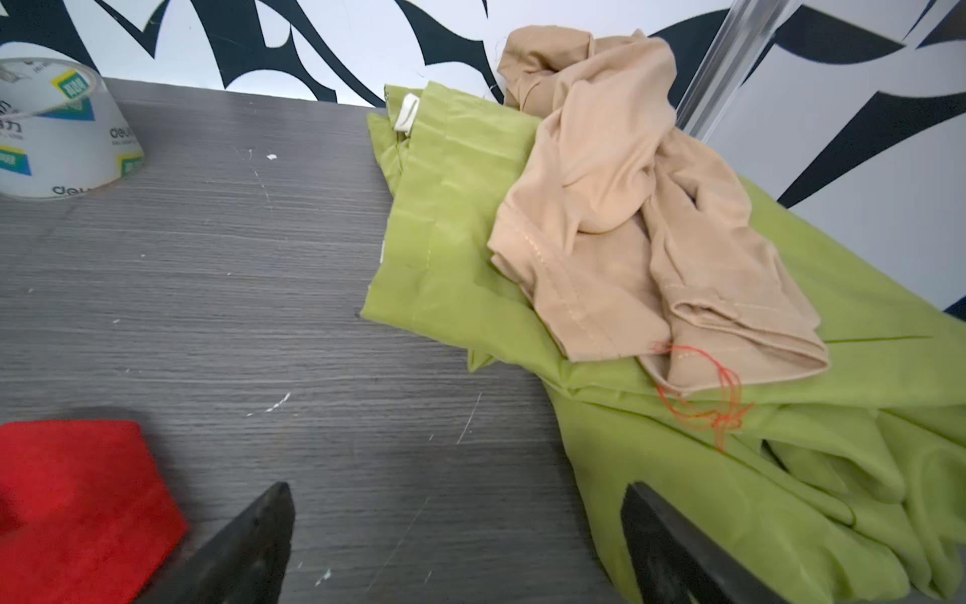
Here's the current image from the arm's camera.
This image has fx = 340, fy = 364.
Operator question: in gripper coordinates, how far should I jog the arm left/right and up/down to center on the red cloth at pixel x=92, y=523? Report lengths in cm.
To line the gripper up with the red cloth at pixel x=92, y=523 in its own frame, it should move 12.2 cm to the left and 2.3 cm down.
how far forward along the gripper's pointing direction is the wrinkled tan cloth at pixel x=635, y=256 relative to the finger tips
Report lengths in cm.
9.7 cm from the fingertips.
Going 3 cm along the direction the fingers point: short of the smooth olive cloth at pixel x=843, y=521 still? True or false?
false
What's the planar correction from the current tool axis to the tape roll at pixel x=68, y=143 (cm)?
To line the gripper up with the tape roll at pixel x=68, y=143 in its own frame, it should move 24.7 cm to the left and 7.7 cm up.
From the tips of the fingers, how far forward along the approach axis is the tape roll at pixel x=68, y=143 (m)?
Around 0.175 m forward.
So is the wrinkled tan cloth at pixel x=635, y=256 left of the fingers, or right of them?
Right, judging by the image.
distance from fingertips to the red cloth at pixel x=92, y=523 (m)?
approx 0.124 m
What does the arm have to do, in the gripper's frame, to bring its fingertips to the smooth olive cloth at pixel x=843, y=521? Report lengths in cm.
It's 14.0 cm to the right, 3.4 cm down and 1.4 cm forward.
